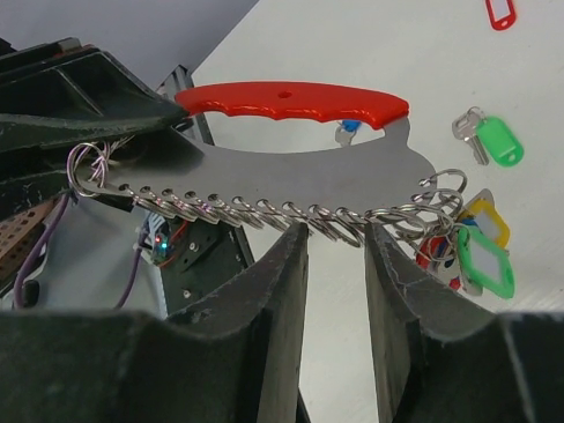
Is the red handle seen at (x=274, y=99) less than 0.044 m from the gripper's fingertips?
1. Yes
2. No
2

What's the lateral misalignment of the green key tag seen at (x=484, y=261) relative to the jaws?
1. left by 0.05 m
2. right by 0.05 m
2

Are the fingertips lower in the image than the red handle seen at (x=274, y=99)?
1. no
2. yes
2

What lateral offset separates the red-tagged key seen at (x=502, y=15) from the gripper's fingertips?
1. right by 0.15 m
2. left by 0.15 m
1

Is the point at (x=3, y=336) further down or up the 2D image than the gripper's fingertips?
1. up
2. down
2

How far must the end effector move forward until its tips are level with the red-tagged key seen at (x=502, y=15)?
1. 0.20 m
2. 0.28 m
2

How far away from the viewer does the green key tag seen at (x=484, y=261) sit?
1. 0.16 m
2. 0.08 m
1

